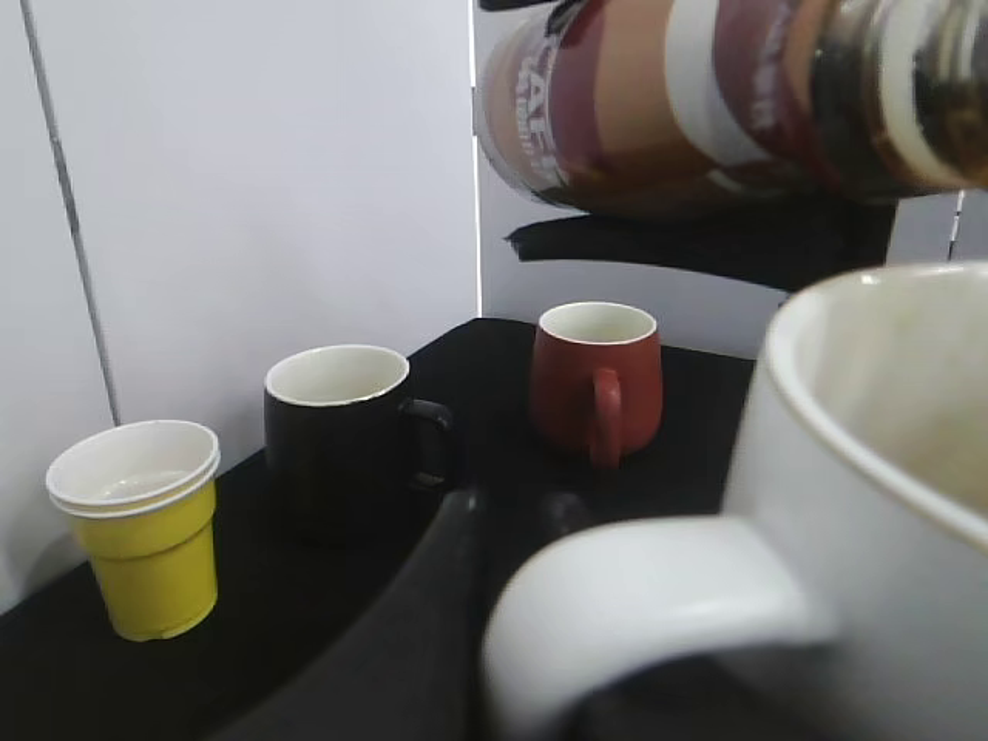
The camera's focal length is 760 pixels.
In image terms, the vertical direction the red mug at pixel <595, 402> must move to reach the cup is down.
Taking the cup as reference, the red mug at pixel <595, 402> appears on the right side in the photo.
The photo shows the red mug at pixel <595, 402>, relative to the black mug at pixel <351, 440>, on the right.
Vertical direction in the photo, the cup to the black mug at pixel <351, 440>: up.
